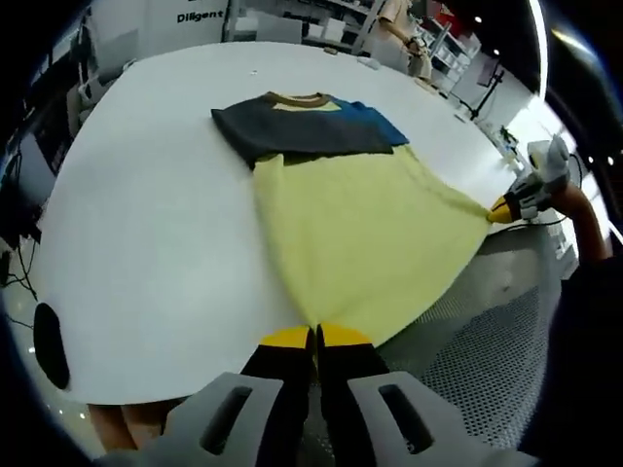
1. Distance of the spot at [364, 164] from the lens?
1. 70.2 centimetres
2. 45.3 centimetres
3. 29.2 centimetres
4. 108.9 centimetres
3.
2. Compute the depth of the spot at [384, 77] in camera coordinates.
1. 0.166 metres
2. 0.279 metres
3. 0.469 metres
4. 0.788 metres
4.
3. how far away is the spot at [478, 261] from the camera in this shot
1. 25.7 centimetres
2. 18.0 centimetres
1.
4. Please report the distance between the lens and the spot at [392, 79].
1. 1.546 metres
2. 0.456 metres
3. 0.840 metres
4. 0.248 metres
3.
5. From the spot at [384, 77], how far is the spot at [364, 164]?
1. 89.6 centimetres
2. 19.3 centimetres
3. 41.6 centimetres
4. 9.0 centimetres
1.
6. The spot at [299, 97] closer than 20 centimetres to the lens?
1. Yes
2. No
2.
